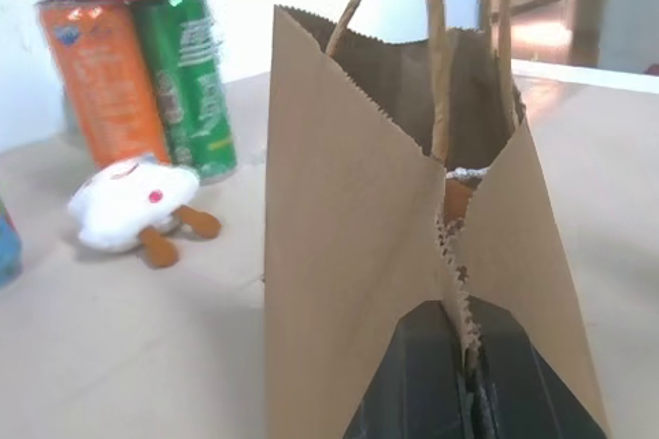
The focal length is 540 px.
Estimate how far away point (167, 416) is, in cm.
24.2
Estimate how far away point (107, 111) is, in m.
0.39
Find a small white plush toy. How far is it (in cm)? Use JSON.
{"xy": [134, 200], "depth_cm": 35.5}
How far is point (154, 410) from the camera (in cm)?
24.5
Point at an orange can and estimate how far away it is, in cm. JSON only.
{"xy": [92, 36], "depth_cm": 36.6}
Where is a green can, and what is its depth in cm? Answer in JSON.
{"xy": [174, 25], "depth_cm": 40.0}
